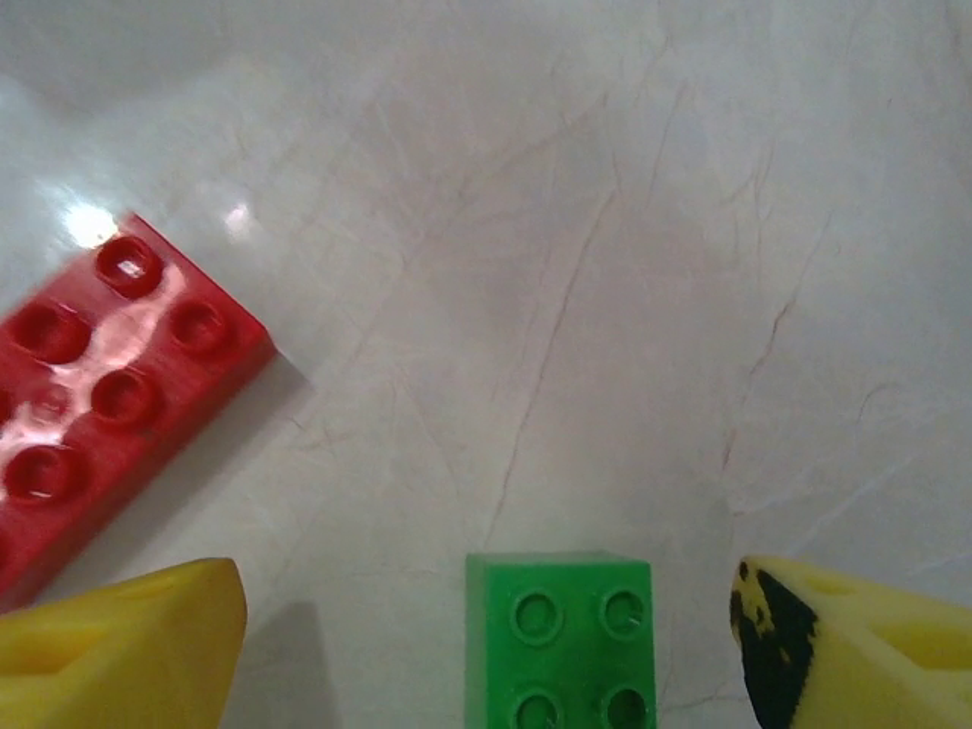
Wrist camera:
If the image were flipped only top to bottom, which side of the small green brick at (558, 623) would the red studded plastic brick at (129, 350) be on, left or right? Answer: left
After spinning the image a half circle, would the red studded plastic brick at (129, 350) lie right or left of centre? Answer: right
